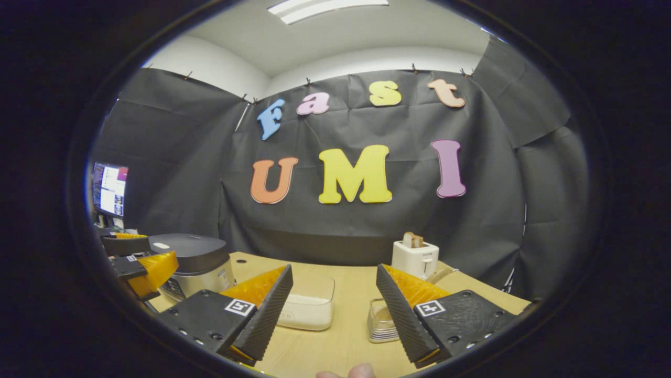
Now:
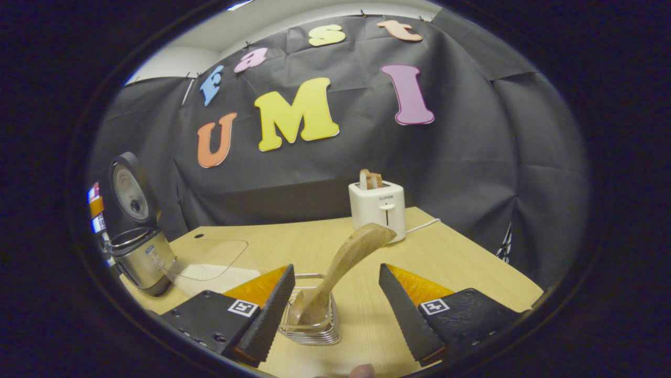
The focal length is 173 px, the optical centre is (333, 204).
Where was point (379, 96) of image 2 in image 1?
[426, 170]
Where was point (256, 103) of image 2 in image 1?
[320, 156]
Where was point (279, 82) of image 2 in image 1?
[343, 140]
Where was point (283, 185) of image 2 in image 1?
[337, 235]
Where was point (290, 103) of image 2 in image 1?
[353, 165]
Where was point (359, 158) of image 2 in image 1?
[404, 222]
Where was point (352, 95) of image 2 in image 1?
[405, 167]
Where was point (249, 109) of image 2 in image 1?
[311, 159]
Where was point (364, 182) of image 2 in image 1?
[408, 242]
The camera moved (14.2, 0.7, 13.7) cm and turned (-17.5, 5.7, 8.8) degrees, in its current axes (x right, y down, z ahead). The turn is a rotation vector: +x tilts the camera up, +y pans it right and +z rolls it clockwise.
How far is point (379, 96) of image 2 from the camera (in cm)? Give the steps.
Same point in image 1: (426, 170)
Lens distortion: too large to triangulate
Estimated depth ≈ 49.5 cm
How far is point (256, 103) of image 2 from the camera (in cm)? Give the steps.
Same point in image 1: (320, 156)
Lens distortion: too large to triangulate
Estimated depth ≈ 61.1 cm
